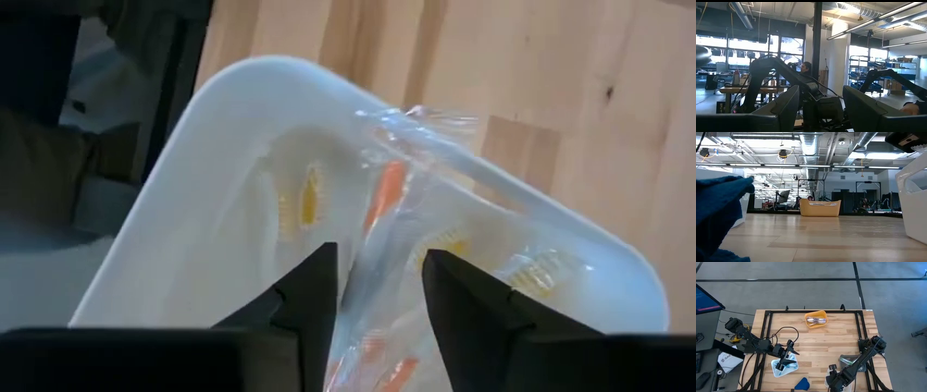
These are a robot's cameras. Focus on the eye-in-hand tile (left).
For alignment with the white tray at 207,218, would you move the gripper left or right?
=> left
What is the distance between the camera and the orange toothbrush at 383,196 (inches)?
=> 6.5
how much further forward from the jaw tips to the white tray at 207,218
Give it in inches.
=> 2.1
